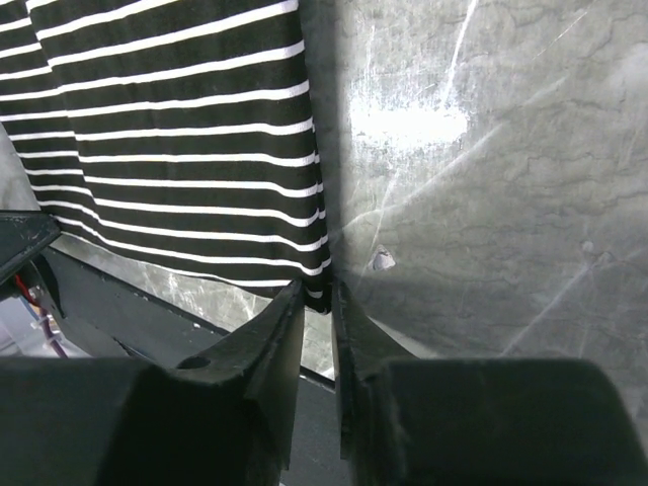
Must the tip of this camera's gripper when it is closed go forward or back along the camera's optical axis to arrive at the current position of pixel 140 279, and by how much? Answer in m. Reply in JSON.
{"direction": "forward", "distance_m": 0.106}

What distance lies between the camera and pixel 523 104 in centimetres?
8.8

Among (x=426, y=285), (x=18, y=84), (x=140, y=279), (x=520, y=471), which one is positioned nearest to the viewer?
(x=520, y=471)

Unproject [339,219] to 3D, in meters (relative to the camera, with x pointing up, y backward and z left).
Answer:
(0.007, -0.135, -0.003)

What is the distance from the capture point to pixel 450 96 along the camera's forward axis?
3.80 inches

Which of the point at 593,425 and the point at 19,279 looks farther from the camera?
the point at 19,279

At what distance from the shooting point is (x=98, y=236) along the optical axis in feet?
0.73

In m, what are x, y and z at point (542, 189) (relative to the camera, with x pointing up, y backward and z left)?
(0.012, -0.094, -0.050)

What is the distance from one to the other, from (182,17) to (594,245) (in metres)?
0.13

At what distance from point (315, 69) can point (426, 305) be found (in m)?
0.08

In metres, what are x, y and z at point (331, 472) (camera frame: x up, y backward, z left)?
(-0.127, -0.217, 0.000)

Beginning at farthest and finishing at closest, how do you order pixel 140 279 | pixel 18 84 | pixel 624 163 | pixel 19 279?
1. pixel 19 279
2. pixel 140 279
3. pixel 18 84
4. pixel 624 163

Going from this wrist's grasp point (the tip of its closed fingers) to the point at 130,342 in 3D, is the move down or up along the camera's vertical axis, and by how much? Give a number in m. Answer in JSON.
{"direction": "down", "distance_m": 0.062}

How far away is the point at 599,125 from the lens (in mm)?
82

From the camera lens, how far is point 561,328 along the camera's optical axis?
0.11m

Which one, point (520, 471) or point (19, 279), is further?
point (19, 279)

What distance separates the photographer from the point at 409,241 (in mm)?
123

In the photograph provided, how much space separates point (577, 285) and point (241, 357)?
83 millimetres

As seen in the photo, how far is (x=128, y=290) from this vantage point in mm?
271

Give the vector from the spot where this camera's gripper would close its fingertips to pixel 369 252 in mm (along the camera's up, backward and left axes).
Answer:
(15, 15, -18)

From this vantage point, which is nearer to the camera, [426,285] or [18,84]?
[426,285]

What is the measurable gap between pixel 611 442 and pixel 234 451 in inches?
1.93

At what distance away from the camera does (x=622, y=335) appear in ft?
0.33

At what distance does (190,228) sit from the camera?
6.66 inches

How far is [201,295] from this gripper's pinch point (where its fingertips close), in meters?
0.10

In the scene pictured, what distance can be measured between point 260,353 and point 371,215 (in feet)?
0.20

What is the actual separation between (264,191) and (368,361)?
0.264ft
